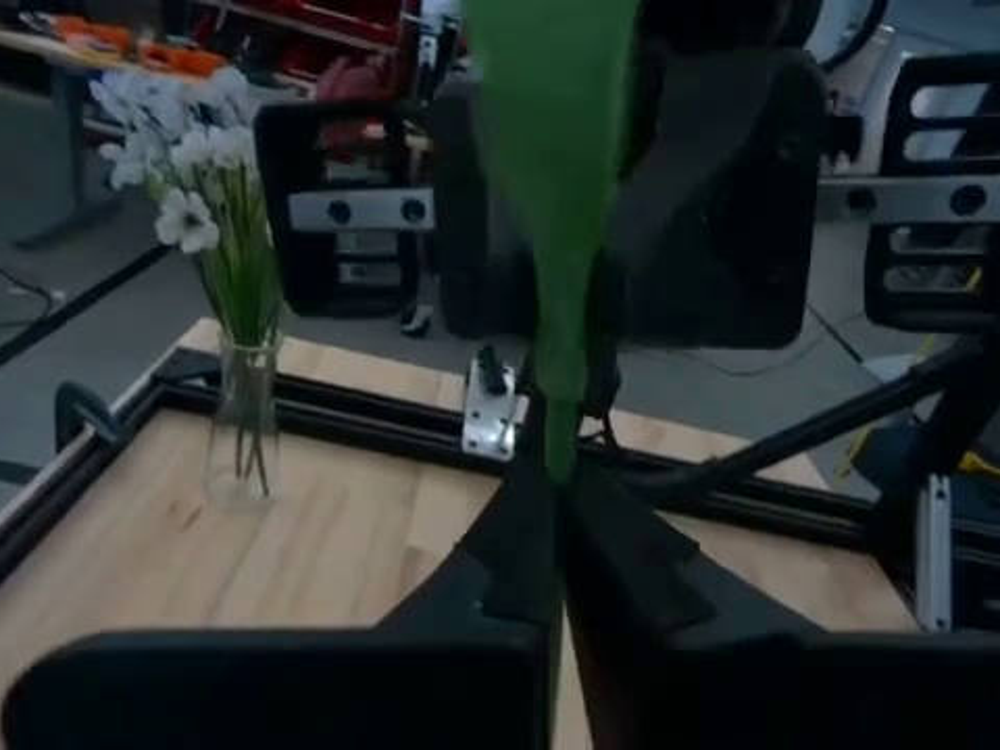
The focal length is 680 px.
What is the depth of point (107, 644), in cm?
3.5
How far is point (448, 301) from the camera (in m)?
0.161
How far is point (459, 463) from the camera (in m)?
0.651
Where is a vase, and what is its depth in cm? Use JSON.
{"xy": [242, 434], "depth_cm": 51.9}
